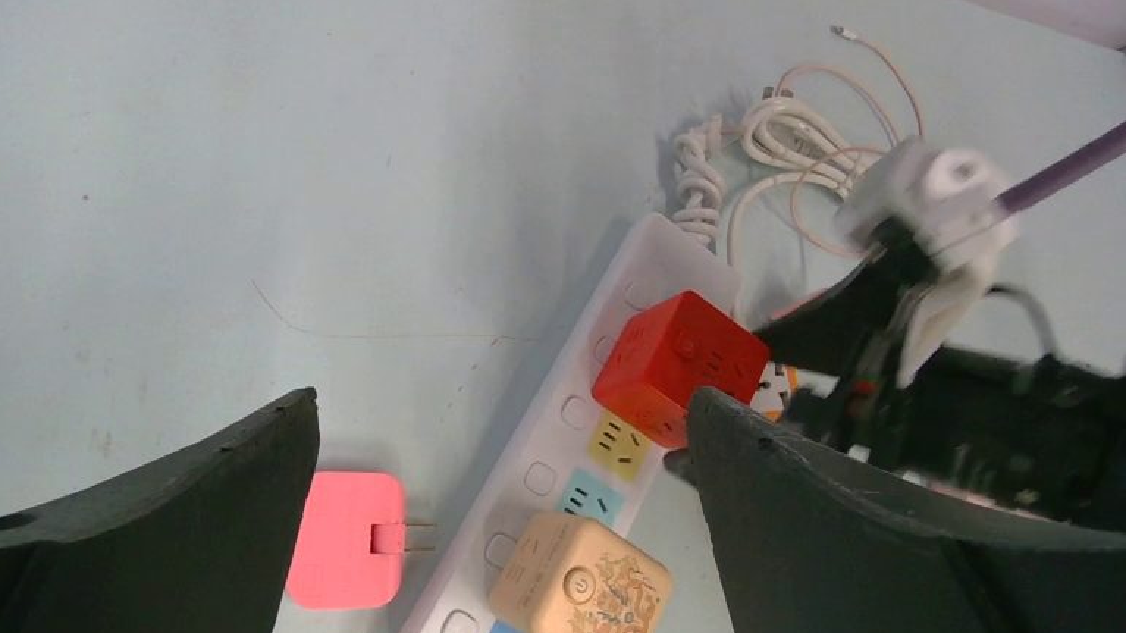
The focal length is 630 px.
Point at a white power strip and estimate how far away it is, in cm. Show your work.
Position in the image: (565, 470)
Edges: (514, 434), (639, 506)
Size in the image = √((639 - 514)² + (506 - 434)²) = 144 px
True size ≈ 8.1 cm
Distance = focal length × true size / size in the image = 630 × 8.1 / 144 = 35.4 cm
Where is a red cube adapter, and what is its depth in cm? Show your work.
Position in the image: (683, 351)
Edges: (638, 430), (724, 314)
Size in the image = √((724 - 638)² + (430 - 314)²) = 144 px
True size ≈ 7.8 cm
Distance = focal length × true size / size in the image = 630 × 7.8 / 144 = 34.1 cm
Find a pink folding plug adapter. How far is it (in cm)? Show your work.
Position in the image: (354, 529)
Edges: (347, 608), (379, 474)
Size in the image = √((379 - 347)² + (608 - 474)²) = 138 px
True size ≈ 6.5 cm
Distance = focal length × true size / size in the image = 630 × 6.5 / 138 = 29.7 cm
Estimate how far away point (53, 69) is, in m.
0.337
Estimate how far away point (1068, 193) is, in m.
0.605
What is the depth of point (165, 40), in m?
0.360
